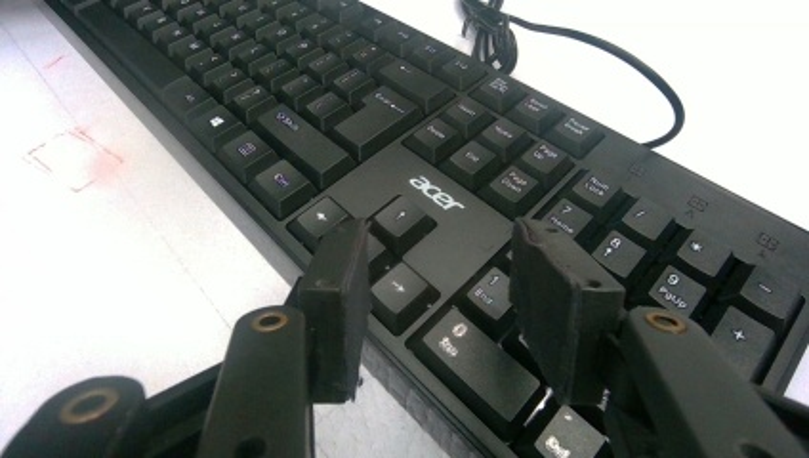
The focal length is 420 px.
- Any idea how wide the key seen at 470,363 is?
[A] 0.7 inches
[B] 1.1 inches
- A
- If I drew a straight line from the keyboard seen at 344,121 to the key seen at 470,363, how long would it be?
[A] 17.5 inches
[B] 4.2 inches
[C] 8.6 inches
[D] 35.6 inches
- B
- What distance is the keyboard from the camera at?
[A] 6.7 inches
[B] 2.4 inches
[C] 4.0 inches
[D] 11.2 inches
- A
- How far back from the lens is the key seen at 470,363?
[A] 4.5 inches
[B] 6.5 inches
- A
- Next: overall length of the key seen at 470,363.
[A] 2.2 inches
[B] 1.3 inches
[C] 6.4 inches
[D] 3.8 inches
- B
